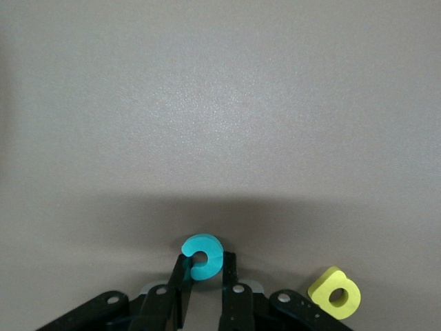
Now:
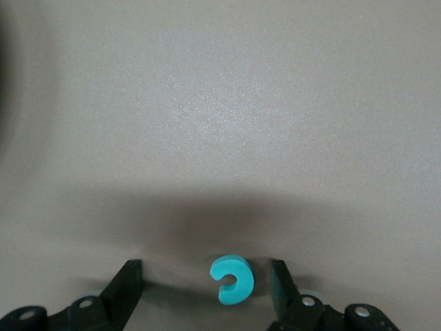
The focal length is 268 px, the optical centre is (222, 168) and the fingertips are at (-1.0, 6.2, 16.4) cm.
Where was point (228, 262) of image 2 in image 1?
[200, 240]
